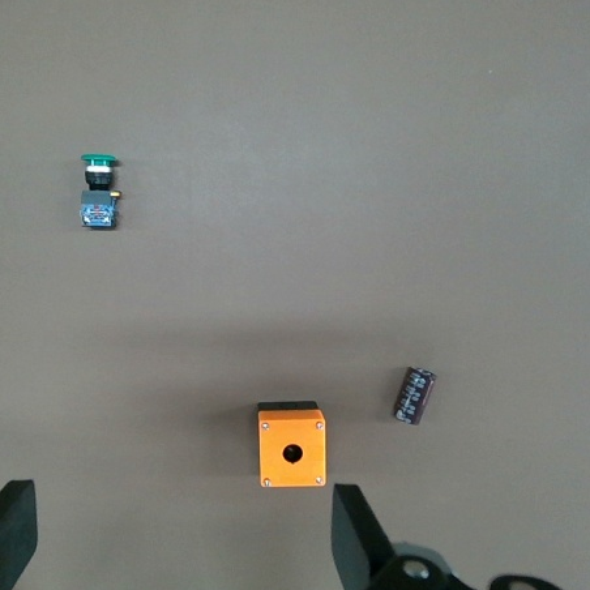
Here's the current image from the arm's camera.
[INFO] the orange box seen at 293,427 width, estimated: 2.8 inches
